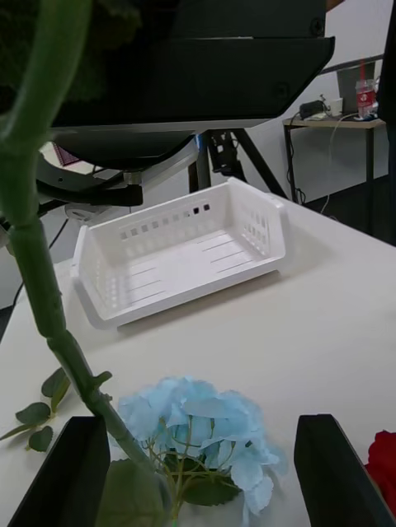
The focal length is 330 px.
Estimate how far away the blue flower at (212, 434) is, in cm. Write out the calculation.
True span ≈ 13.2 cm
Edges: (150, 387), (272, 481)
Span in the image = √((272 − 150)² + (481 − 387)²) = 154 px
Depth = focal length × true span ÷ span in the image = 330 × 13.2 ÷ 154 = 28.3 cm
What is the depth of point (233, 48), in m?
0.081
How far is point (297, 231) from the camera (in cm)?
69.9
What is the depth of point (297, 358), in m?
0.406
